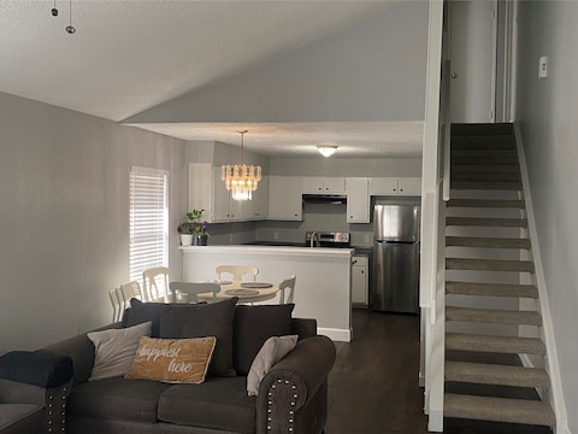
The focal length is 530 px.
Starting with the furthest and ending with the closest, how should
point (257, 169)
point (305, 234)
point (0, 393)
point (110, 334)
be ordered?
point (305, 234) > point (257, 169) > point (110, 334) > point (0, 393)

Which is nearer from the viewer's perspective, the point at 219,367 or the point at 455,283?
the point at 219,367

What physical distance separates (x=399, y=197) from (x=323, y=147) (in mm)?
2325

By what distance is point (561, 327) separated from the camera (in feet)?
12.2

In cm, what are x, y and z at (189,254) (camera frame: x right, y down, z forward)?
(-123, 47, 666)

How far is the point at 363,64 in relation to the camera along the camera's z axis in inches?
187

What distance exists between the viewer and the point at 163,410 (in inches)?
129

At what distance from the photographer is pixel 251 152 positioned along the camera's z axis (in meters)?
8.18

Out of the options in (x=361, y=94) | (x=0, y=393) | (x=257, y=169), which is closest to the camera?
(x=0, y=393)

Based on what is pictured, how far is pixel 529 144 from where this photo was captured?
5.16 m

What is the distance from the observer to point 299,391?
3026 millimetres

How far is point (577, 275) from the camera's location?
335 centimetres

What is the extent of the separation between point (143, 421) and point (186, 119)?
2.89 meters

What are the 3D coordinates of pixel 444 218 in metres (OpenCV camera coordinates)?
(1.42, 0.02, 4.71)

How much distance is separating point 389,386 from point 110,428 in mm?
2452

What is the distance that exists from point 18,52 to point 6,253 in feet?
4.70

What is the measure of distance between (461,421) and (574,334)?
118cm

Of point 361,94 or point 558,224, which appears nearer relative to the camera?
point 558,224

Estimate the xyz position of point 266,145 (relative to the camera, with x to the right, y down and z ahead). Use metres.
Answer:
(-0.29, -0.97, 7.15)

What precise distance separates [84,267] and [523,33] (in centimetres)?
508

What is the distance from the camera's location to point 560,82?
3.87 m

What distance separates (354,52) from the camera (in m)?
4.78

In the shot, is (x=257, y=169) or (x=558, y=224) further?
(x=257, y=169)
